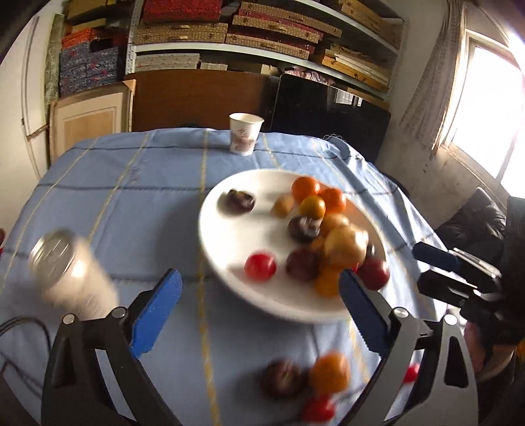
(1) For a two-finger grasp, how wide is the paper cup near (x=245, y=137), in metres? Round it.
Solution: 0.06 metres
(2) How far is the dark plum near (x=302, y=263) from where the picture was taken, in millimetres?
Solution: 200 millimetres
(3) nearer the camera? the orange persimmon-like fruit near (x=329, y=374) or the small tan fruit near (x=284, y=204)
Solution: the orange persimmon-like fruit
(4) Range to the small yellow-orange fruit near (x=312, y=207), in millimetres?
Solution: 281 millimetres
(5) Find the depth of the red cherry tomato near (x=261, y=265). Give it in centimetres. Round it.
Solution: 19 centimetres
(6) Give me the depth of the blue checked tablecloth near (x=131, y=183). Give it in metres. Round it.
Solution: 0.29 metres
